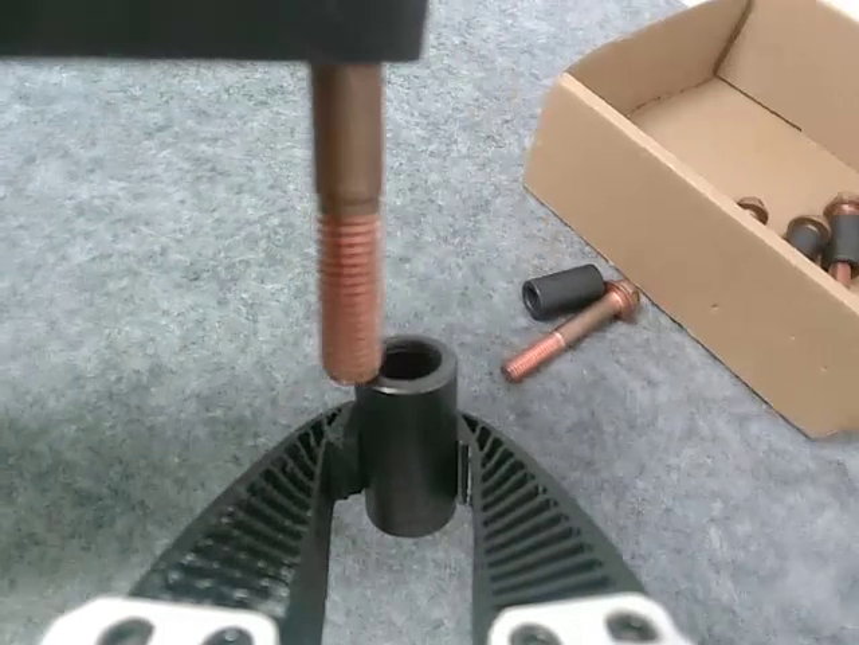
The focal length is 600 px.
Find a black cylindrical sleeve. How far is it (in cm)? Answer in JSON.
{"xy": [406, 430], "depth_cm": 11.1}
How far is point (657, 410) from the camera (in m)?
0.263
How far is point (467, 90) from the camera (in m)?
0.362
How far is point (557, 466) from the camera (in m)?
0.245
